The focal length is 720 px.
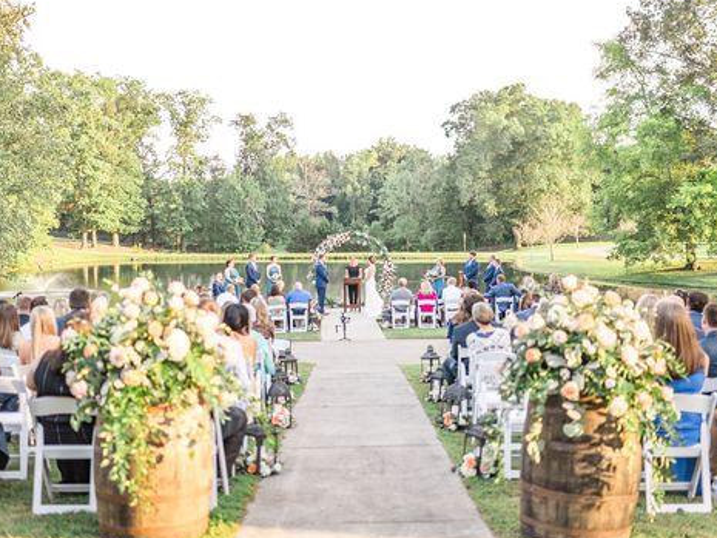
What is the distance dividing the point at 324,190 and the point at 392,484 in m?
66.9

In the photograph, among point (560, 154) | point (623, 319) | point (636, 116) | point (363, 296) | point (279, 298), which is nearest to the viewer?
point (623, 319)

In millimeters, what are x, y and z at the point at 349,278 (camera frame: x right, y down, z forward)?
(-255, 255, 20085)

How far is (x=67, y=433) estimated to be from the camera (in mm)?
5462

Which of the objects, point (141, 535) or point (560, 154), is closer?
point (141, 535)

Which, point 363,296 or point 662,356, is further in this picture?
point 363,296

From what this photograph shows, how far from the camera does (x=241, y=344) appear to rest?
21.6 feet

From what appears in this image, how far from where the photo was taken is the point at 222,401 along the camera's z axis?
14.9ft

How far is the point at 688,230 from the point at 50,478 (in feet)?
97.2

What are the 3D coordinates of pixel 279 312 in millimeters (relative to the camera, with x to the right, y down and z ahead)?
(-1809, 992, 16668)

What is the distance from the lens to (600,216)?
35102mm

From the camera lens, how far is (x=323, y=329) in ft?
57.0

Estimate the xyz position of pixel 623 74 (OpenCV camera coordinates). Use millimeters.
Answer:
(11430, -8373, 30942)

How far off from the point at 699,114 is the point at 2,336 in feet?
95.6

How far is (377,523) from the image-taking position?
16.7 feet

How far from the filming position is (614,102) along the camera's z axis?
3171 cm

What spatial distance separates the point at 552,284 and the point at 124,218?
5149 cm

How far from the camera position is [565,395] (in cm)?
425

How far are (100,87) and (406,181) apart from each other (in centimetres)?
2637

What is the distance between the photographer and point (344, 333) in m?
15.2

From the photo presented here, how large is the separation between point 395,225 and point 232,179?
48.7 ft

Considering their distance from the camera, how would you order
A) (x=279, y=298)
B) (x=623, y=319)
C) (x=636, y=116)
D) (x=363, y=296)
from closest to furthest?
(x=623, y=319) → (x=279, y=298) → (x=363, y=296) → (x=636, y=116)

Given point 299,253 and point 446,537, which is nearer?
point 446,537
